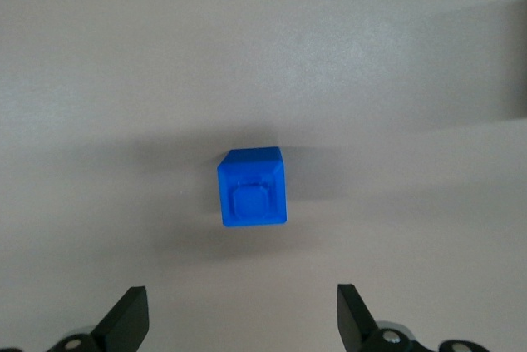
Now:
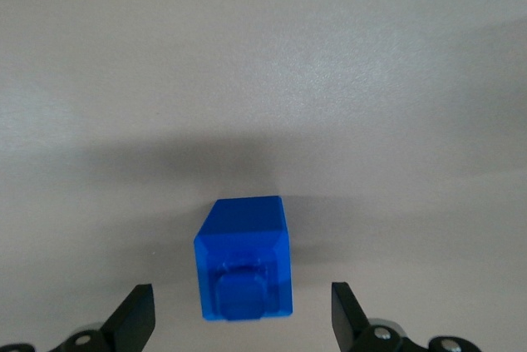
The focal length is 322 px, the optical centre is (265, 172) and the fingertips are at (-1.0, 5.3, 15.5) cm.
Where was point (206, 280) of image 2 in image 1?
[226, 194]
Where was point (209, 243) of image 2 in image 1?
[228, 169]
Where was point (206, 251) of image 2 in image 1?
[226, 174]
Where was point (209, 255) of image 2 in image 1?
[228, 176]
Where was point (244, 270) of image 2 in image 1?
[253, 185]
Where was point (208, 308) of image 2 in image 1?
[227, 214]
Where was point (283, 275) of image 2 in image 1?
[279, 191]
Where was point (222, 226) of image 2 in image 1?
[236, 160]
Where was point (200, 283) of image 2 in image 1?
[221, 197]
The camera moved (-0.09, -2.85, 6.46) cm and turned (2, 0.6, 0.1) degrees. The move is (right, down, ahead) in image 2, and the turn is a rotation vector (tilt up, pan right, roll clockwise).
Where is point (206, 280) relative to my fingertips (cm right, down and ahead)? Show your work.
Match in image 1: (226, 194)
Lens distortion: small
Without the rotation = (226, 194) rotated by (-2, -0.6, -0.1) degrees = (222, 205)
Disparity in y = 205 - 280 = -75 px
Pixels from centre = 205 - 172 = 33 px
Depth = (focal length · move down - pixels from centre · move ahead) / disparity = (322 · (-2.85) - 33 · 6.46) / (-75) = (-917.7 - 213.18) / (-75) = -1130.88 / (-75) = 15.1 cm
Right of the camera = (x - centre x) · depth / focal length = (206 - 265) · 15.1 / 322 = -2.8 cm
Down from the camera = (y - centre y) · depth / focal length = (280 - 172) · 15.1 / 322 = 5.1 cm
From the fingertips = (right, down, depth) - fingertips = (-2.8, 5.1, 15.1) - (-1.0, 5.3, 15.5) = (-1.8, -0.2, -0.4) cm
Between the fingers? yes
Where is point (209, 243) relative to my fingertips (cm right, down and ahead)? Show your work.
Match in image 1: (228, 169)
Lens distortion: small
Without the rotation = (228, 169) rotated by (-2, -0.6, -0.1) degrees = (225, 180)
Disparity in y = 180 - 243 = -63 px
Pixels from centre = 180 - 172 = 8 px
Depth = (focal length · move down - pixels from centre · move ahead) / disparity = (322 · (-2.85) - 8 · 6.46) / (-63) = (-917.7 - 51.68) / (-63) = -969.38 / (-63) = 15.4 cm
Right of the camera = (x - centre x) · depth / focal length = (209 - 265) · 15.4 / 322 = -2.7 cm
Down from the camera = (y - centre y) · depth / focal length = (243 - 172) · 15.4 / 322 = 3.4 cm
From the fingertips = (right, down, depth) - fingertips = (-2.7, 3.4, 15.4) - (-1.0, 5.3, 15.5) = (-1.7, -1.9, -0.1) cm
Between the fingers? no
